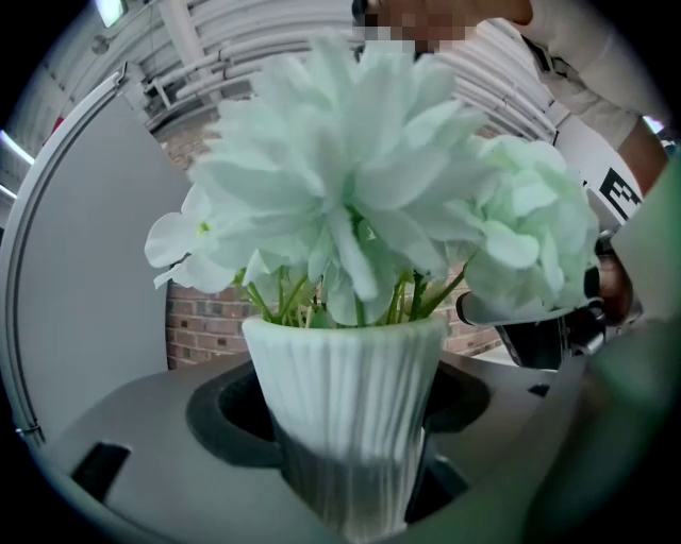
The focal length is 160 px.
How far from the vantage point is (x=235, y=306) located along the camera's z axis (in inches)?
18.81

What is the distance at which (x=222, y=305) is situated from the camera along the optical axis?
47.5 cm

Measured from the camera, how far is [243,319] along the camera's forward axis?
1.550ft
